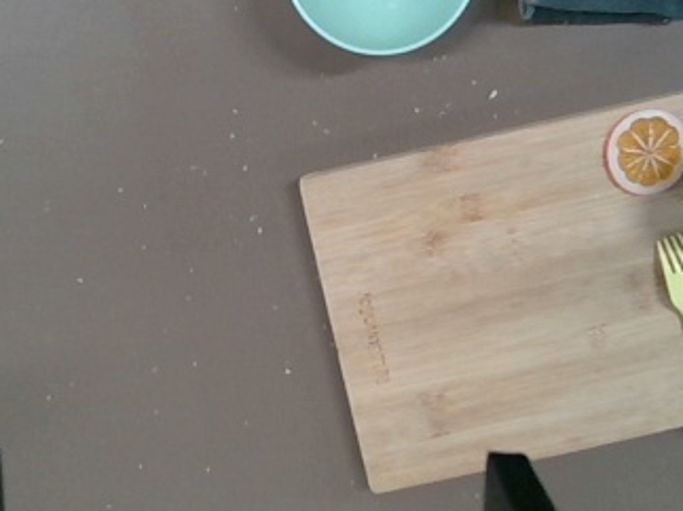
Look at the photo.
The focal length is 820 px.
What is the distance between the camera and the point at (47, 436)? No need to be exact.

Roughly 0.60 m from the viewpoint.

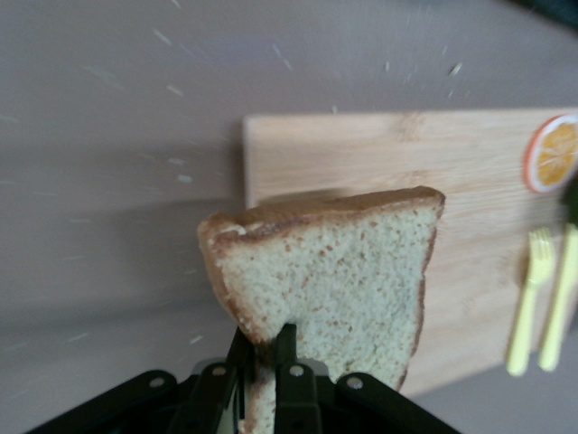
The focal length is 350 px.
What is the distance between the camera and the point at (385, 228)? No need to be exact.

Roughly 0.16 m from the viewpoint.

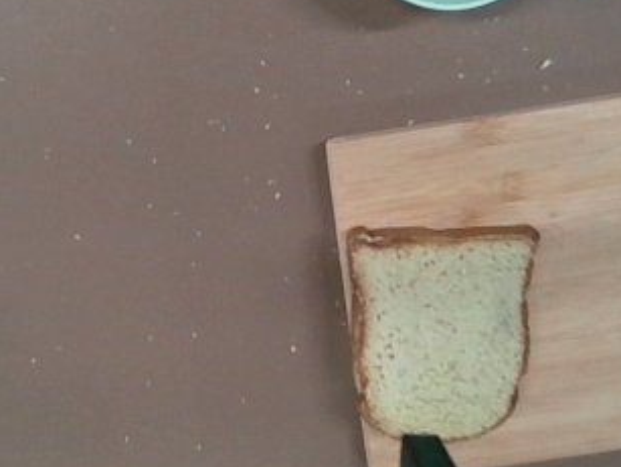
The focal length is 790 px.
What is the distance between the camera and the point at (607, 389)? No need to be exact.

Roughly 0.55 m from the viewpoint.

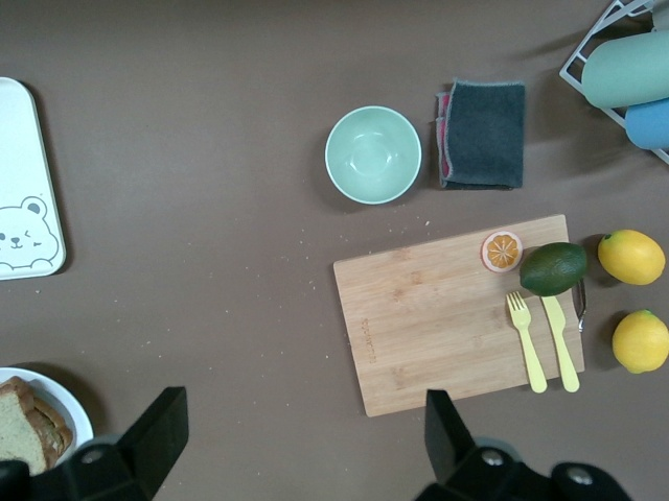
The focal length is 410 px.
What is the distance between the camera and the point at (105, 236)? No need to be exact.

Roughly 0.57 m from the viewpoint.

